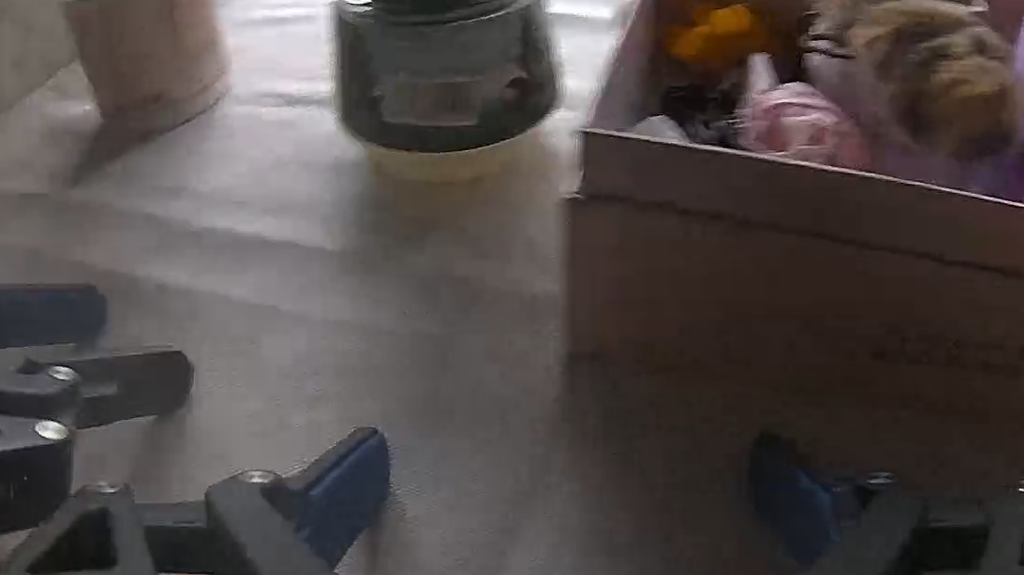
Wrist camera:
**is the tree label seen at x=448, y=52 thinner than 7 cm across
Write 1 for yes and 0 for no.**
1

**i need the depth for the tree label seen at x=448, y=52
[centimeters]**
21.2 cm

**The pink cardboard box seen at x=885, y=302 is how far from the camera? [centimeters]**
15.1 cm

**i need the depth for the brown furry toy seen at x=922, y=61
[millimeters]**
167 mm

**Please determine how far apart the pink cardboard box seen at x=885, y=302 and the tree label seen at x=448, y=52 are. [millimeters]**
151 mm

